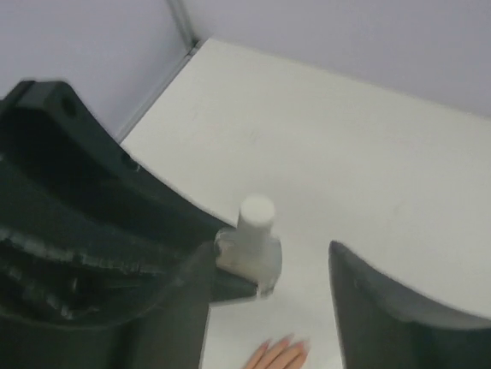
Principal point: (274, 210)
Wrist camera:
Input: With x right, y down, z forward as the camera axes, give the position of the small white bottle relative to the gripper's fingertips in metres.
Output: (-0.010, 0.002, 0.005)
